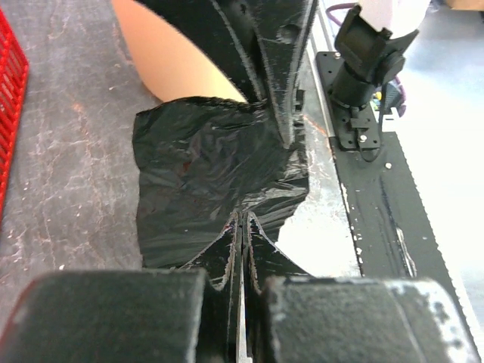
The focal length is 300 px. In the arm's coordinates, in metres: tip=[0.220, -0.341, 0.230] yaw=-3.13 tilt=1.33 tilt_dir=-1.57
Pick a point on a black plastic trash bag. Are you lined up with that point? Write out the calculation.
Black plastic trash bag: pixel (210, 155)
Going straight down, the gripper lands at: (234, 283)
Gap right in the picture ~ -0.018 m
Gap up in the picture ~ 0.033 m
Picture right, in the arm's axes = (cos(yaw), sin(yaw)) = (cos(-3.13), sin(-3.13)) = (-1.000, -0.012)
Picture up, in the arm's axes = (-sin(yaw), cos(yaw)) = (0.012, -1.000)
Move = gap right * picture right + gap up * picture up = -0.018 * (-1.000, -0.012) + 0.033 * (0.012, -1.000) = (0.018, -0.033) m
New position = tip + move = (0.220, -0.341) + (0.018, -0.033) = (0.238, -0.374) m
Distance to move = sqrt(0.018**2 + (-0.033)**2) = 0.038 m
Lined up (within 0.02 m)? 0.038 >= 0.02, so no
